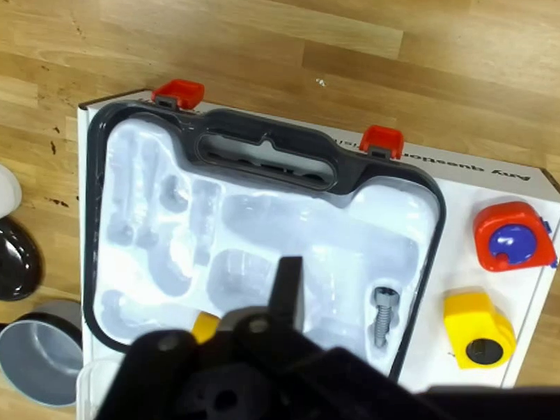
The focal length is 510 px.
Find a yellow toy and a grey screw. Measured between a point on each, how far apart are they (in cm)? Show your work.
Yellow toy: pixel (478, 324), depth: about 41.5 cm
Grey screw: pixel (385, 295), depth: about 39.7 cm
Gap in the image plane: about 8.1 cm
Depth gap = 41.5 - 39.7 = 1.8 cm
Total distance = sqrt(gap in the image plane^2 + depth gap^2) = sqrt(8.1^2 + 1.8^2) = 8.3 cm
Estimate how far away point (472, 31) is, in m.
0.476
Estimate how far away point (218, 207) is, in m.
0.402
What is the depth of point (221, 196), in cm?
39.6
